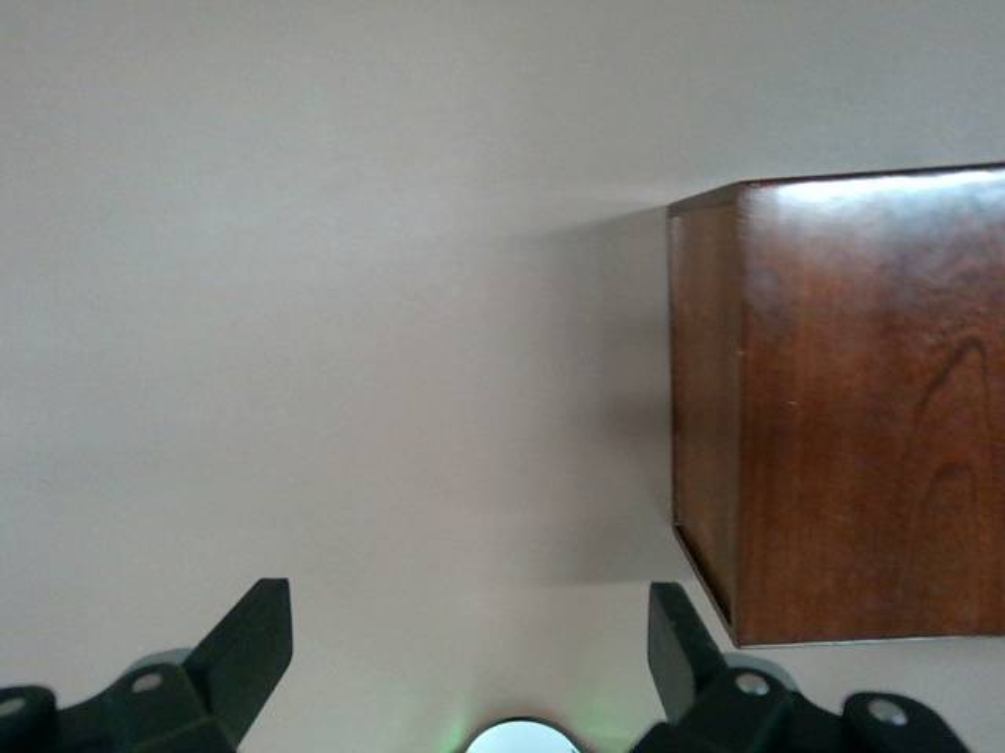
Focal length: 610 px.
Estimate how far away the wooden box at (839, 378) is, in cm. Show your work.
True size ≈ 33.7 cm
Edges: (836, 175), (843, 638)
Size in pixels = √((843 - 836)² + (638 - 175)²) = 463 px
Distance = focal length × true size / size in pixels = 610 × 33.7 / 463 = 44.4 cm
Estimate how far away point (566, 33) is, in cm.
57.0
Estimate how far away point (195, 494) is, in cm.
67.8
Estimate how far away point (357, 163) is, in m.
0.60
